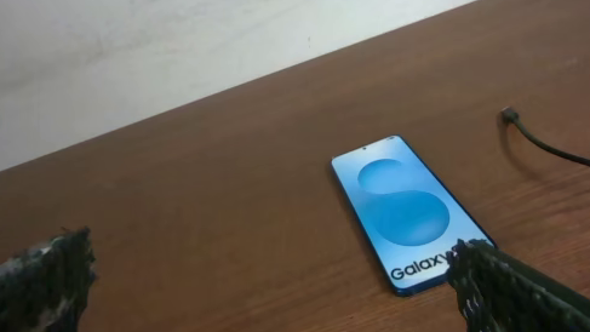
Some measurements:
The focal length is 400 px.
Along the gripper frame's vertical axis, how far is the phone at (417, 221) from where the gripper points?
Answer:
down 0.128 meters
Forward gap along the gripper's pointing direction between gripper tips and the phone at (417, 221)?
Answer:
~0.162 meters
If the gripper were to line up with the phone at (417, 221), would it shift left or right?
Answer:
right
